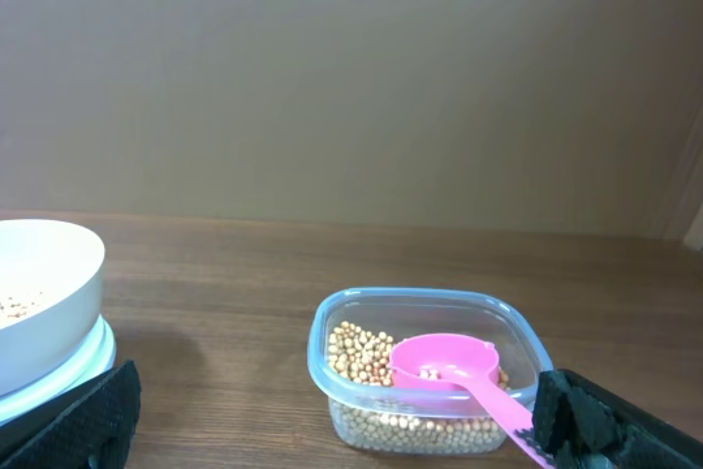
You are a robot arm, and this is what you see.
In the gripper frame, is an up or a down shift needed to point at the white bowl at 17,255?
To aim directly at the white bowl at 17,255, the end effector must shift, in its own frame, down.
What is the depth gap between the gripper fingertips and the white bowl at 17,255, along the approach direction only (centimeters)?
23.9 cm forward.
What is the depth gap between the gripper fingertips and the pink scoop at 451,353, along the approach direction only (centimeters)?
17.6 cm forward.
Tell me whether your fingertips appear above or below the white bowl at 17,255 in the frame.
In the frame, the fingertips are below the white bowl at 17,255.
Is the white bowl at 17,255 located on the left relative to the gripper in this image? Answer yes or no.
Yes
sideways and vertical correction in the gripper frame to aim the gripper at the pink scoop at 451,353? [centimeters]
Aligning the claw with the pink scoop at 451,353 in the tool frame takes 7.8 cm to the right and 13.9 cm down.
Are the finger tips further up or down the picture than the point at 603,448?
In the picture, the finger tips appear further up.
